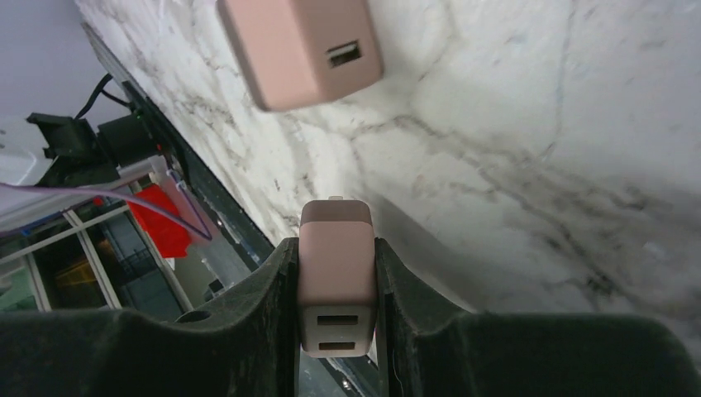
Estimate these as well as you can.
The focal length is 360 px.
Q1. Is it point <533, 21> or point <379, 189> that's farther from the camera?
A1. point <379, 189>

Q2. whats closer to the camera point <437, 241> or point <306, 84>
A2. point <306, 84>

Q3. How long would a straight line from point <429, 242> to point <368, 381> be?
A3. 7.8in

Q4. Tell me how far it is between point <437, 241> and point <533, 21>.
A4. 3.1in

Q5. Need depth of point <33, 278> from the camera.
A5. 86.1in

